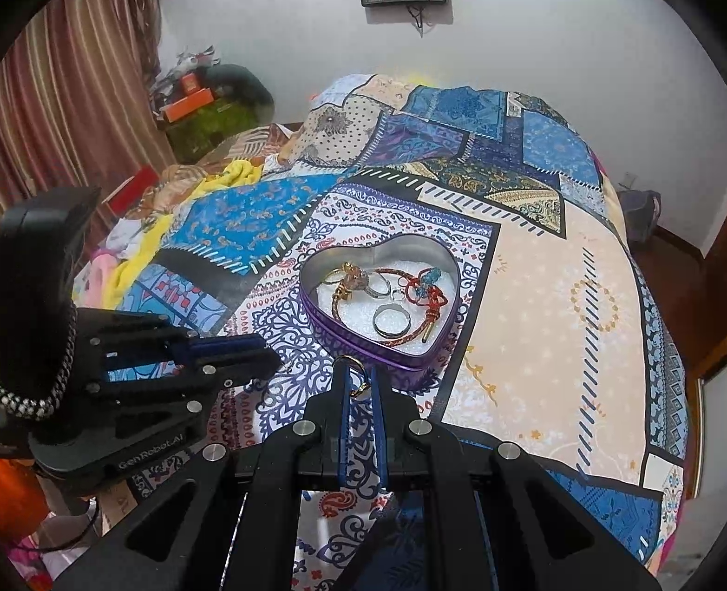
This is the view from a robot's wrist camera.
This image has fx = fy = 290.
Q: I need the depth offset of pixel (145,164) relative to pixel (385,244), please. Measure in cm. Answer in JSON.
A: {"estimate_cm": 109.1}
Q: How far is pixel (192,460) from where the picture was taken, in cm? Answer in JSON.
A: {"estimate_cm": 5.7}
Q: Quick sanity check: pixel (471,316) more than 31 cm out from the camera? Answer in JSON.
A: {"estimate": false}
